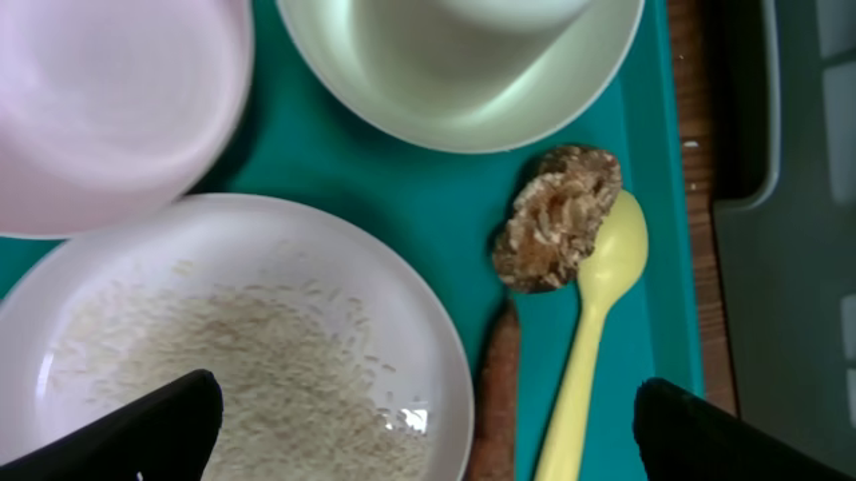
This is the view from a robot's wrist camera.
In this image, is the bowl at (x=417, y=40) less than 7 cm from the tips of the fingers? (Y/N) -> N
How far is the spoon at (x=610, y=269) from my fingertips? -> 13.0 cm
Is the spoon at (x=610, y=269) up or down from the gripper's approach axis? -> down
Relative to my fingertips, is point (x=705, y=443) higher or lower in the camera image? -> lower
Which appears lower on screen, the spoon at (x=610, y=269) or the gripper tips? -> the gripper tips
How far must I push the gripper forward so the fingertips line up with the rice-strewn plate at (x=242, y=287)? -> 8.1 cm
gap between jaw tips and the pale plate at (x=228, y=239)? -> 11.4 cm
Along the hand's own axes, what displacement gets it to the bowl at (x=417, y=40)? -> left 0.2 cm, up 7.0 cm, forward 5.4 cm
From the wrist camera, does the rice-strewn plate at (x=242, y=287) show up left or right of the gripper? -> left
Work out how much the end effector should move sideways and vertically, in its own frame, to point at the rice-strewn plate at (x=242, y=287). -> left 7.6 cm, down 2.3 cm
